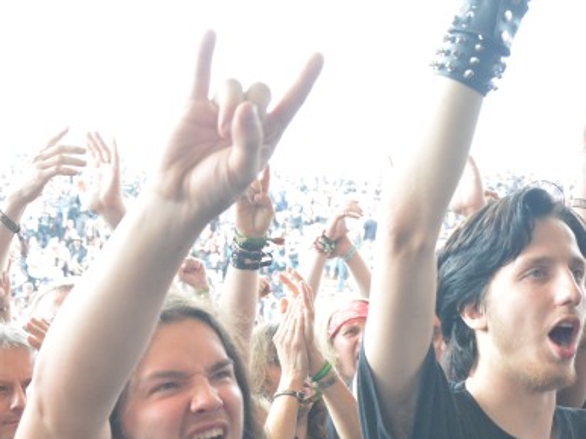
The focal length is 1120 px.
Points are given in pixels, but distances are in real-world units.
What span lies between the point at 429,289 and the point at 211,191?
2.01 feet

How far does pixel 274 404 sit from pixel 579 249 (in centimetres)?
87

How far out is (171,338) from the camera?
1959mm

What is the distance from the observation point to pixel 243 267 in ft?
10.1

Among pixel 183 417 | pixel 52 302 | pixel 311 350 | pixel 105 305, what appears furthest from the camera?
pixel 52 302

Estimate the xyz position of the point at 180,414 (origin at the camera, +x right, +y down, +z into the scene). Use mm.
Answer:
(-188, 327, 1883)

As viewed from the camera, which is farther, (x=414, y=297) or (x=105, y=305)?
(x=414, y=297)

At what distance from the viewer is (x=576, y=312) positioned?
84.4 inches

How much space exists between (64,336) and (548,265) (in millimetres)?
1048

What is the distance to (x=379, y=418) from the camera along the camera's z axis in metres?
1.97

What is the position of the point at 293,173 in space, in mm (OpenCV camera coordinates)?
(12, -1321, 32651)

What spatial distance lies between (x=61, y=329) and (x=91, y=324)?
60 mm

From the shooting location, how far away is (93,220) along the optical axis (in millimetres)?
23041

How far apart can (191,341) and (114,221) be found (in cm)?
119

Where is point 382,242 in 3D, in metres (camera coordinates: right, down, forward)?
(0.16, 0.04, 1.98)

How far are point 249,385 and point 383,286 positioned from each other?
0.33 m

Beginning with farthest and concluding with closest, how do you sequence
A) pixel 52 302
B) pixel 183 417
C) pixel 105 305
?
pixel 52 302 → pixel 183 417 → pixel 105 305

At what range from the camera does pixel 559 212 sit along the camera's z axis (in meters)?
2.31

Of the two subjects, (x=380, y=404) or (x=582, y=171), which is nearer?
(x=380, y=404)

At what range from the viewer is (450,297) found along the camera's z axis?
233cm

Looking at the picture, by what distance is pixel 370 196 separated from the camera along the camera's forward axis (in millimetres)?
28678

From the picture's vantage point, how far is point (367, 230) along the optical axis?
21113 mm

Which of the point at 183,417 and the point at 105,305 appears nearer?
the point at 105,305
